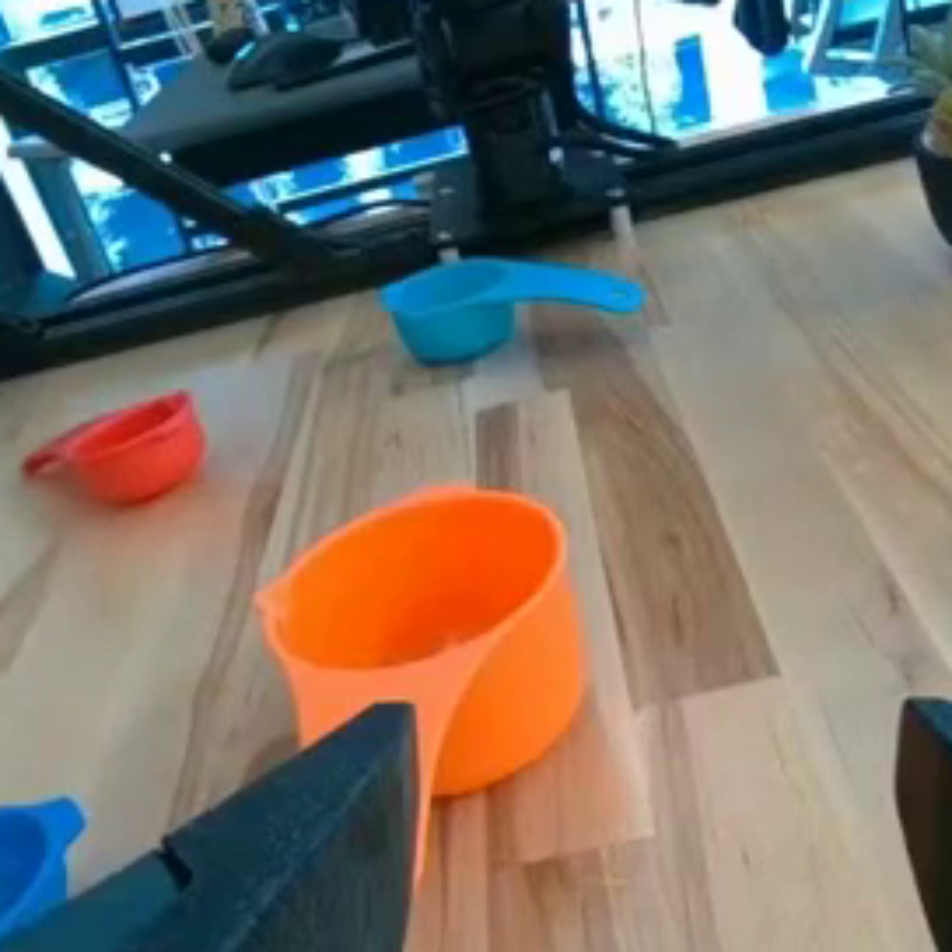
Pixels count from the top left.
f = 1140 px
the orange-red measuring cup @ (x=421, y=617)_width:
7.6 cm
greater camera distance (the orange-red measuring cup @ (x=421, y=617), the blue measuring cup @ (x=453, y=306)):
the blue measuring cup
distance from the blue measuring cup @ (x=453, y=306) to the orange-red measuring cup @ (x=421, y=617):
25.7 cm
